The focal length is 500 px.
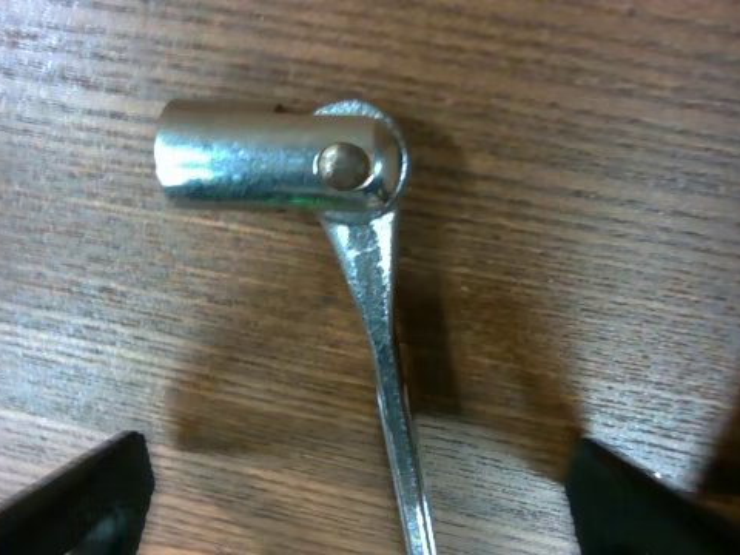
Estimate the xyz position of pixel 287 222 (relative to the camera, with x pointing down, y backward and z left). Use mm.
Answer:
(-9, -85, 14)

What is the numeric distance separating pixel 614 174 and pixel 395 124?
0.036 m

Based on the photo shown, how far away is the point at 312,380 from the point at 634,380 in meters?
0.059

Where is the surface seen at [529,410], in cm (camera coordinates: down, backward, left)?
(2.5, -9.4, -3.0)

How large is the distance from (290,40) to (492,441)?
0.079 metres

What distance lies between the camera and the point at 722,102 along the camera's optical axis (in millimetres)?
76

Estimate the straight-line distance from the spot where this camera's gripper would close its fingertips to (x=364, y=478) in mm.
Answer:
8

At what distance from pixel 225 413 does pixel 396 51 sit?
0.073 m

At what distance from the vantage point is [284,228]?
0.281 ft

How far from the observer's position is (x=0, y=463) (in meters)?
0.104

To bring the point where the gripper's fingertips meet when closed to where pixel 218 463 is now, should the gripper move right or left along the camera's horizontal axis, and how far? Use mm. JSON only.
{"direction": "left", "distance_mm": 29}

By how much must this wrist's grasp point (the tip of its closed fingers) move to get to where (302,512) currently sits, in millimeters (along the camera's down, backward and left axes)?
(15, -9, 12)

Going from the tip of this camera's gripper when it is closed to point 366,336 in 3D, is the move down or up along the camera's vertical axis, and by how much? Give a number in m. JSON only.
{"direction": "up", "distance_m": 0.024}

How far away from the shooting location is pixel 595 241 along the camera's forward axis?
0.084 metres

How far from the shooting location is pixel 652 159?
0.079 m

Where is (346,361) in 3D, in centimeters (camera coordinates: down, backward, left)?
(1.6, -9.3, 0.4)

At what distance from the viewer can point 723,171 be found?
8.0cm

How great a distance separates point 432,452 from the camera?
0.321ft

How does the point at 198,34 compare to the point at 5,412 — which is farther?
the point at 5,412

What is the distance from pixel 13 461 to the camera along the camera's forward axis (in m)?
0.104

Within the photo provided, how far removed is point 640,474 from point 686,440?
25 millimetres

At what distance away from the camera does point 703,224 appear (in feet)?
0.270

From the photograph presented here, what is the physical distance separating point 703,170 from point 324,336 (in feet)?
0.223

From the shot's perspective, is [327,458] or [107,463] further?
[327,458]

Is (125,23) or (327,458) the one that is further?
(327,458)
